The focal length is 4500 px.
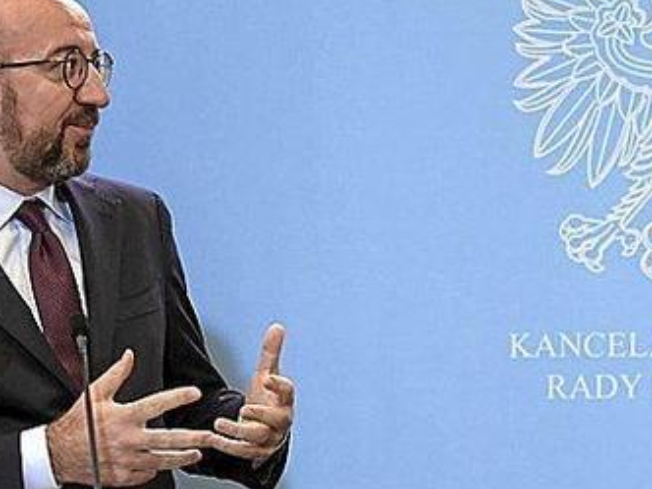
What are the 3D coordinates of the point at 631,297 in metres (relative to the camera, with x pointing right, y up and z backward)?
(0.56, -0.10, -8.18)

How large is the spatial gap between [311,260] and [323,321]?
12 centimetres

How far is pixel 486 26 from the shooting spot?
8.33 metres

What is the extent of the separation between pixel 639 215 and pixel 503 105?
0.33m

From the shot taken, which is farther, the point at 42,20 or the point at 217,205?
the point at 217,205

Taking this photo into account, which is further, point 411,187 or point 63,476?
point 411,187

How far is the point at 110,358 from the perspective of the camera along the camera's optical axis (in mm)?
6505

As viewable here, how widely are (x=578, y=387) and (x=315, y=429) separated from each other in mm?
486

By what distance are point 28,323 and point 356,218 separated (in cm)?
211

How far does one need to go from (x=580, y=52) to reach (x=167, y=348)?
1.60 metres

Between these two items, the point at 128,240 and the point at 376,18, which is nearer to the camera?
the point at 128,240

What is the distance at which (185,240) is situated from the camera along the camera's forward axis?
8373mm

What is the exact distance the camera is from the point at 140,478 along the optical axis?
574cm

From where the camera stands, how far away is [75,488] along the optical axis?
625cm

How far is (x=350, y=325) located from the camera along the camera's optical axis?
8264 millimetres

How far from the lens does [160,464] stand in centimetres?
566

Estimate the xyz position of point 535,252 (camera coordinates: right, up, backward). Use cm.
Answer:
(38, -1, -824)

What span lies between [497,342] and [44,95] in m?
1.83

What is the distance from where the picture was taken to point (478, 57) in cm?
833

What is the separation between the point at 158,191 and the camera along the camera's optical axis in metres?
8.38

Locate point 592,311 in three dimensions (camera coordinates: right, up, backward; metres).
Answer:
(0.48, -0.12, -8.20)
